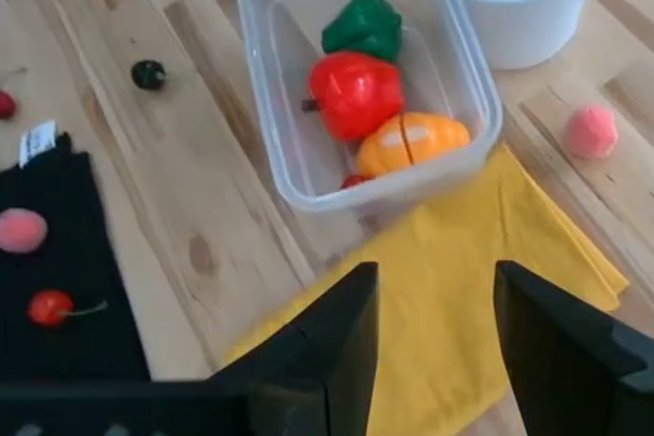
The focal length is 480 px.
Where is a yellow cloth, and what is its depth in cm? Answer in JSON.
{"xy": [425, 302], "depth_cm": 29.2}
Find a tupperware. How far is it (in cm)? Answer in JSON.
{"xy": [277, 152], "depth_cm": 25.6}
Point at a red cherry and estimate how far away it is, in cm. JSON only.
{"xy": [51, 308], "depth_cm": 33.6}
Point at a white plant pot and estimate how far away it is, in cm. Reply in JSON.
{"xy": [528, 6], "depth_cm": 26.6}
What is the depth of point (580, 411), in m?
0.07
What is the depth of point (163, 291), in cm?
34.4
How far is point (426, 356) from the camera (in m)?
0.28
